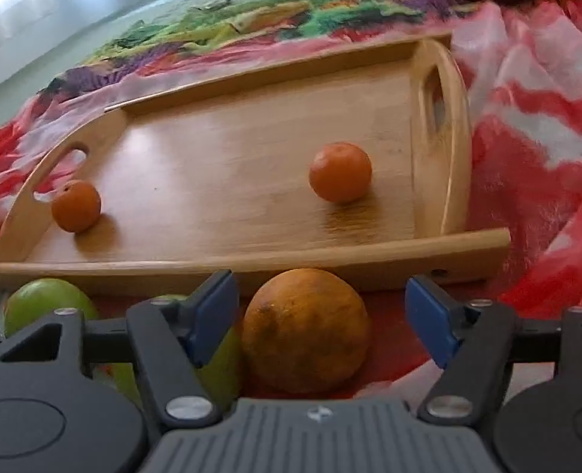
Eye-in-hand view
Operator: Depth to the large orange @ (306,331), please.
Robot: Close to 16.0 centimetres.
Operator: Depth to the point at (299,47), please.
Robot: Close to 47.5 centimetres.
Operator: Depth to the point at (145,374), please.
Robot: Close to 7.0 centimetres.
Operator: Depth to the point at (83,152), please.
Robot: Close to 41.8 centimetres.
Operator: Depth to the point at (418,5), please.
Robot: Close to 45.5 centimetres.
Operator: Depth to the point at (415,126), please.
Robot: Close to 27.2 centimetres.
